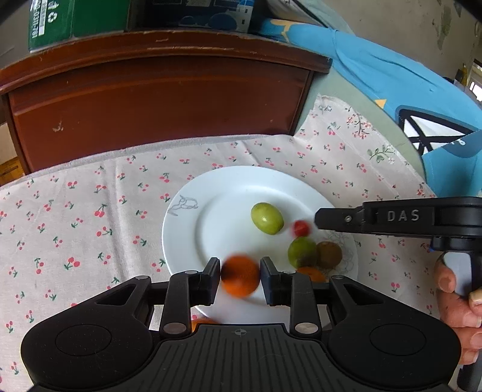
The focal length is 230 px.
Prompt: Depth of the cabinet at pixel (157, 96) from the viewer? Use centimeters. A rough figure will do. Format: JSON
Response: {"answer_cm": 24}

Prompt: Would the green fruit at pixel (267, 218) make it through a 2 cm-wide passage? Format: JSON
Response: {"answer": false}

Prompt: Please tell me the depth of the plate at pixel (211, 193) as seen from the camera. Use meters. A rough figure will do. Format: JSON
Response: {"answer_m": 0.25}

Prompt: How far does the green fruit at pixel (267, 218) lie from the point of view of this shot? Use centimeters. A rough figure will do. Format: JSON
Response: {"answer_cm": 22}

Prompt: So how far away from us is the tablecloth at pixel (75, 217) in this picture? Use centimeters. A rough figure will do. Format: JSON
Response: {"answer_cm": 20}

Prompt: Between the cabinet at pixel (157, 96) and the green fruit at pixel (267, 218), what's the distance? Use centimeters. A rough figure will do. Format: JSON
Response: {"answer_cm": 19}

